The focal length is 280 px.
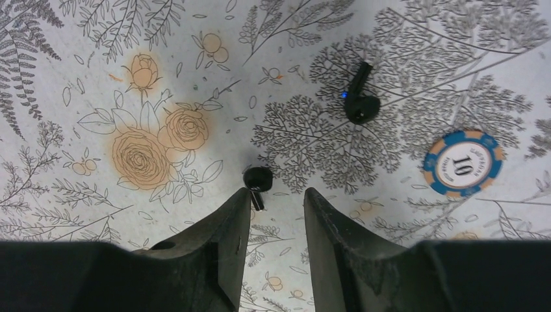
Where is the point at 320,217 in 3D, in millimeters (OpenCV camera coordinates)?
(15, 21, 100)

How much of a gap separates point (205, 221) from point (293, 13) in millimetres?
108

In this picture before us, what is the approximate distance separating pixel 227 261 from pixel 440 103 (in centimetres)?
13.3

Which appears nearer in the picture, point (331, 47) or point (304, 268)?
point (331, 47)

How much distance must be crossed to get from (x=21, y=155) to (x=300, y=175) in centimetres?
19.4

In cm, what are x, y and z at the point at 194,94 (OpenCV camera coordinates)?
(-4.8, -3.7, 16.1)

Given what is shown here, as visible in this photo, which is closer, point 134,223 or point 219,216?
point 219,216

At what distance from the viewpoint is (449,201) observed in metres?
0.17

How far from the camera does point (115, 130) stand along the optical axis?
17.6cm

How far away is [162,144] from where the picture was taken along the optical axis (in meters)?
0.18

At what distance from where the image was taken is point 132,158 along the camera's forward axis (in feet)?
0.60

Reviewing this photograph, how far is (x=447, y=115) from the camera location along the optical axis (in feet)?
0.49

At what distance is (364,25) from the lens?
0.14m

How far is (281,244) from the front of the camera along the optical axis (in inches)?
7.66

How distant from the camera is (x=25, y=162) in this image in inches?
7.66

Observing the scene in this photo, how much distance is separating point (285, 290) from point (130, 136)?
0.15 m

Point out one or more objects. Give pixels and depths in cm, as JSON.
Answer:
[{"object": "floral-printed worktop", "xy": [97, 65], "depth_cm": 16.2}, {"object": "blue-and-white poker chip", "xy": [462, 160], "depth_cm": 15.5}]

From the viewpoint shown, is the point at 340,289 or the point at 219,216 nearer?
the point at 340,289
